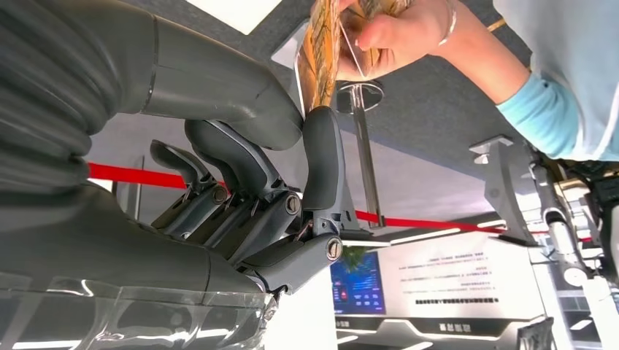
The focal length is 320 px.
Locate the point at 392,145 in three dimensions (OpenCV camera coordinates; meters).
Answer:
(0.806, -0.324, 3.009)

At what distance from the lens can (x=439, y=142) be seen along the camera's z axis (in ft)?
9.94

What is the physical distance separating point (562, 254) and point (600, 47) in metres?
1.42

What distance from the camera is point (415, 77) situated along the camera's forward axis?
2.03 meters

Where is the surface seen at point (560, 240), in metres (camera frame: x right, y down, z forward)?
(1.227, 0.300, 1.509)

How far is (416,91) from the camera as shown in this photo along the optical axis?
218.2 centimetres

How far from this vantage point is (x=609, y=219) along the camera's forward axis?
51.88 inches

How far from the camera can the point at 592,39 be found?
46.2 cm

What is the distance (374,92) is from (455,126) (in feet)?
3.32

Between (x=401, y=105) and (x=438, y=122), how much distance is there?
49.0 cm

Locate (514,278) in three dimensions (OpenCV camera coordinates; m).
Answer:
(3.772, 1.827, 5.695)

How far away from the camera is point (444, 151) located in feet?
10.58

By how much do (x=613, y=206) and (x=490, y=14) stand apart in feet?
3.43

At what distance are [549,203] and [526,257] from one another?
500.7 centimetres

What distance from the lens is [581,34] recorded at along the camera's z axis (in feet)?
1.55

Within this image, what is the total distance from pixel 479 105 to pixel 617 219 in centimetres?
135.0

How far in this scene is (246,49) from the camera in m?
1.70

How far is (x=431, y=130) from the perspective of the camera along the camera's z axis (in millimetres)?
2768
